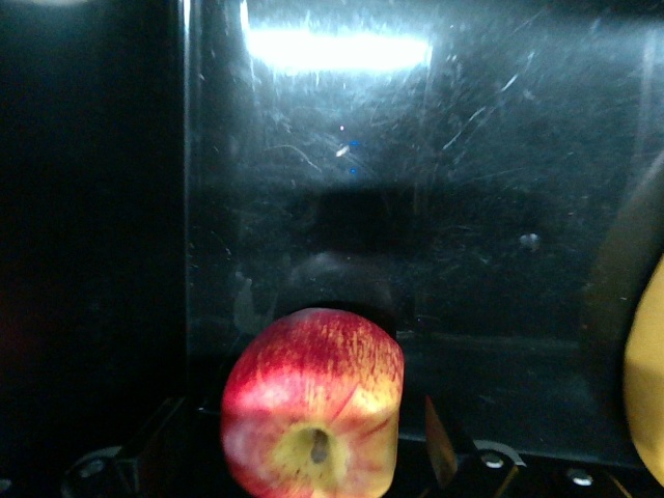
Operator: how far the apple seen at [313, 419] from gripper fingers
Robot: Around 4 centimetres.
